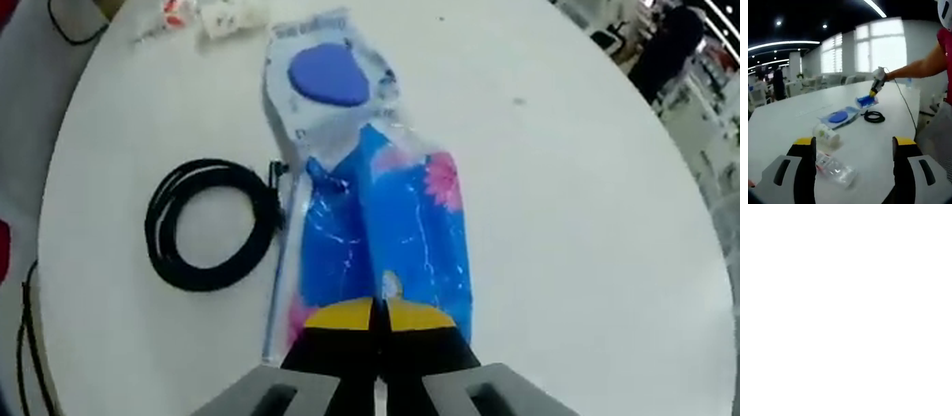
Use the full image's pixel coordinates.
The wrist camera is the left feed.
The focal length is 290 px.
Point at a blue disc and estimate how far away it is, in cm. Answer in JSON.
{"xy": [325, 79], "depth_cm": 27.0}
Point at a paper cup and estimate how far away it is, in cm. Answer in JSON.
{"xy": [236, 10], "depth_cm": 27.7}
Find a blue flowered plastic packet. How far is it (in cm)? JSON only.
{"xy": [383, 229], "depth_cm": 13.2}
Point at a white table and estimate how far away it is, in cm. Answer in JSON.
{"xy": [577, 192], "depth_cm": 27.6}
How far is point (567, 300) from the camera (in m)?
0.205
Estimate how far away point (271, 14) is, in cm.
35.7
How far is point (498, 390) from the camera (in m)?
0.051
